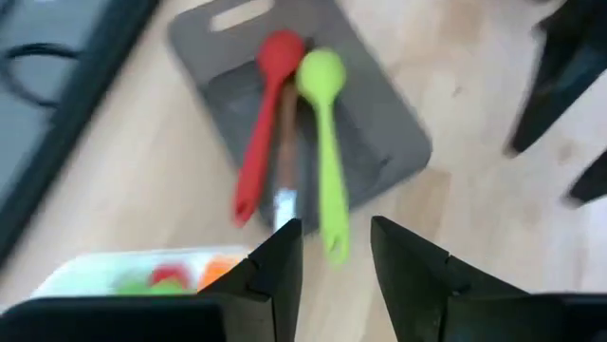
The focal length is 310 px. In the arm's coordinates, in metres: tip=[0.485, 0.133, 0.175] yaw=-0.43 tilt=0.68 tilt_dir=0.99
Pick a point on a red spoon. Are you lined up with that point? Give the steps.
Red spoon: pixel (258, 142)
Going straight down, the gripper lands at: (297, 257)
Gap right in the image ≈ -0.035 m
Gap up in the image ≈ 0.075 m
Image right, in the arm's axes = (cos(yaw), sin(yaw)) = (cos(-0.43), sin(-0.43)) = (0.909, -0.417)
Image up, in the arm's axes = (-sin(yaw), cos(yaw)) = (0.417, 0.909)
Move = gap right · image right + gap up · image up = -0.035 · (0.909, -0.417) + 0.075 · (0.417, 0.909) = (-0.001, 0.083) m
New position = tip + move = (0.485, 0.133) + (-0.001, 0.083) = (0.484, 0.216) m
Length of the move = √((-0.001)² + 0.083²) = 0.083 m
Lined up (within 0.02 m)? 0.083 ≥ 0.02, so no
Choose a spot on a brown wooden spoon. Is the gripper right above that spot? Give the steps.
Brown wooden spoon: pixel (287, 113)
Going straight down, the gripper lands at: (297, 257)
Gap right in the image ≈ -0.013 m
Gap up in the image ≈ 0.110 m
Image right, in the arm's axes = (cos(yaw), sin(yaw)) = (cos(-0.43), sin(-0.43)) = (0.909, -0.417)
Image up, in the arm's axes = (-sin(yaw), cos(yaw)) = (0.417, 0.909)
Move = gap right · image right + gap up · image up = -0.013 · (0.909, -0.417) + 0.110 · (0.417, 0.909) = (0.034, 0.105) m
New position = tip + move = (0.485, 0.133) + (0.034, 0.105) = (0.519, 0.238) m
Length of the move = √(0.034² + 0.105²) = 0.110 m
Lined up (within 0.02 m)? 0.110 ≥ 0.02, so no
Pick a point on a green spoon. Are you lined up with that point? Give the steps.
Green spoon: pixel (326, 162)
Going straight down, the gripper lands at: (297, 257)
Gap right in the image ≈ 0.013 m
Gap up in the image ≈ 0.058 m
Image right, in the arm's axes = (cos(yaw), sin(yaw)) = (cos(-0.43), sin(-0.43)) = (0.909, -0.417)
Image up, in the arm's axes = (-sin(yaw), cos(yaw)) = (0.417, 0.909)
Move = gap right · image right + gap up · image up = 0.013 · (0.909, -0.417) + 0.058 · (0.417, 0.909) = (0.036, 0.047) m
New position = tip + move = (0.485, 0.133) + (0.036, 0.047) = (0.521, 0.180) m
Length of the move = √(0.036² + 0.047²) = 0.059 m
Lined up (within 0.02 m)? 0.059 ≥ 0.02, so no
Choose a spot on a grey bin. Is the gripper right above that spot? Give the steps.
Grey bin: pixel (385, 108)
Going straight down, the gripper lands at: (297, 257)
Gap right in the image ≈ 0.087 m
Gap up in the image ≈ 0.144 m
Image right, in the arm's axes = (cos(yaw), sin(yaw)) = (cos(-0.43), sin(-0.43)) = (0.909, -0.417)
Image up, in the arm's axes = (-sin(yaw), cos(yaw)) = (0.417, 0.909)
Move = gap right · image right + gap up · image up = 0.087 · (0.909, -0.417) + 0.144 · (0.417, 0.909) = (0.139, 0.095) m
New position = tip + move = (0.485, 0.133) + (0.139, 0.095) = (0.624, 0.228) m
Length of the move = √(0.139² + 0.095²) = 0.168 m
Lined up (within 0.02 m)? 0.168 ≥ 0.02, so no
